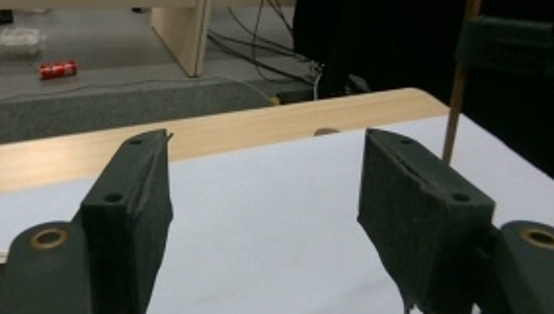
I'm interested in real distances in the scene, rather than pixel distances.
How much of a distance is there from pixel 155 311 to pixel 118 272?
245 millimetres

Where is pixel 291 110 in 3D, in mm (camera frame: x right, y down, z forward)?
(18, -64, 578)

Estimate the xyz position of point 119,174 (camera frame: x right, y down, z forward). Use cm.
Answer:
(-3.0, 0.3, 7.8)

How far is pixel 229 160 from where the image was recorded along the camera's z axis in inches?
17.03

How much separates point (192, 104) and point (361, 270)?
143.5cm

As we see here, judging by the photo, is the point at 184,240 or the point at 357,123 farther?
the point at 357,123

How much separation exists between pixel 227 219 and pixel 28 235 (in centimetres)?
31.2

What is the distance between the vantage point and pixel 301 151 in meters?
0.47

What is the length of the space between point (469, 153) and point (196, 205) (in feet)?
1.19

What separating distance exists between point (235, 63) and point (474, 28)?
1.92 m

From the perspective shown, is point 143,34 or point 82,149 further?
point 143,34

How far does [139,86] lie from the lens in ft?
5.65

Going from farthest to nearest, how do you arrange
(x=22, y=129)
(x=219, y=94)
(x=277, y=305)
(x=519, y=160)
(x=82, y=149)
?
(x=219, y=94) → (x=22, y=129) → (x=519, y=160) → (x=82, y=149) → (x=277, y=305)

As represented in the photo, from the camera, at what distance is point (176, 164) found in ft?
1.34

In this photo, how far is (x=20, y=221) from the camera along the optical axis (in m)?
0.32

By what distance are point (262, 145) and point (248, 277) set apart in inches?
7.82

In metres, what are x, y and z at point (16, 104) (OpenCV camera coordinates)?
(-0.953, -0.191, 1.442)

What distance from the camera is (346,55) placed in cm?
164.8

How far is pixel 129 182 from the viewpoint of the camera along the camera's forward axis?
0.07 meters

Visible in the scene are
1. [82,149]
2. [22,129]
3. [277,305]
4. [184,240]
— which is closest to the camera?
[277,305]

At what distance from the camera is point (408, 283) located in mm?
87

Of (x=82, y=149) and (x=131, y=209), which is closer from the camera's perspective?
(x=131, y=209)

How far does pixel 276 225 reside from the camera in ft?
1.25
